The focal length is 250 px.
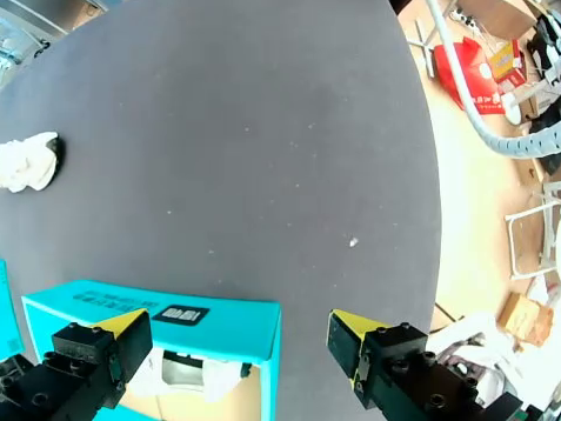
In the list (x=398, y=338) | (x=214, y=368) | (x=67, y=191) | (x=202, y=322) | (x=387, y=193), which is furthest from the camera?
(x=67, y=191)

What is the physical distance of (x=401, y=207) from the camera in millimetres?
308

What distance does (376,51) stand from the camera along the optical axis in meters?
0.31

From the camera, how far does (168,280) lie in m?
0.33

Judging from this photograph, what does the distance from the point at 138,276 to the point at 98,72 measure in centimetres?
41.5

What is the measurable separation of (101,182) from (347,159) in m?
0.39

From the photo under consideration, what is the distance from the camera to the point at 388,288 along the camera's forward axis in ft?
1.01

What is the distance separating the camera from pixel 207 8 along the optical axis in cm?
33.0

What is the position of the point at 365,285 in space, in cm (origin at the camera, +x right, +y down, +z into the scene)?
(11.6, 9.7, 30.9)

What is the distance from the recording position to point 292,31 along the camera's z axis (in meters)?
0.32

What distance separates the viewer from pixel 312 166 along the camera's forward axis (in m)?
0.32

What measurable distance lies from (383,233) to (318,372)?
22.0cm

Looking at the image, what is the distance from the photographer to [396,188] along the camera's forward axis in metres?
0.31

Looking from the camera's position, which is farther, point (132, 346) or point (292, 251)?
point (292, 251)

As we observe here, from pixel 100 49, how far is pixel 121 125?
236 mm

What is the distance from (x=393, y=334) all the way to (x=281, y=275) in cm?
24.9

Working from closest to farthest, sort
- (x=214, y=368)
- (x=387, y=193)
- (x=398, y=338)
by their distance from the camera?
(x=398, y=338)
(x=214, y=368)
(x=387, y=193)

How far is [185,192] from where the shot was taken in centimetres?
32.6

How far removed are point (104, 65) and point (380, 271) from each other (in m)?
0.61

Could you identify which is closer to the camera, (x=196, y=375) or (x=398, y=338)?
(x=398, y=338)

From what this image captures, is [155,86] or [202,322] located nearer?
[202,322]

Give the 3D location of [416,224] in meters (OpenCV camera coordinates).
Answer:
(0.190, 0.017, 0.307)

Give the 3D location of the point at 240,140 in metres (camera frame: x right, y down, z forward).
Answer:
(-0.052, -0.094, 0.322)
